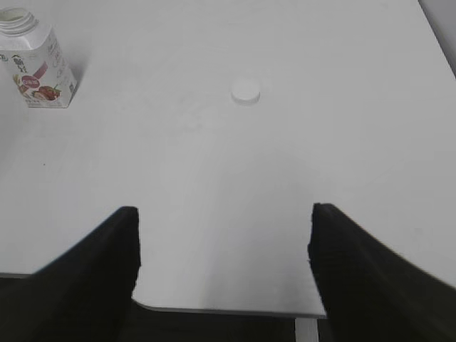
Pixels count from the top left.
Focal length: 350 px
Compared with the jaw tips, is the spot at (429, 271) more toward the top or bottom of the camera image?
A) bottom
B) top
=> A
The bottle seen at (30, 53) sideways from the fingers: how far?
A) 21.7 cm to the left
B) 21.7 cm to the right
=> A
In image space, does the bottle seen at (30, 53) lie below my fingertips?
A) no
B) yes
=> A
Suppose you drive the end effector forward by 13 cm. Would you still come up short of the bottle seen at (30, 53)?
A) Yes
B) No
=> A
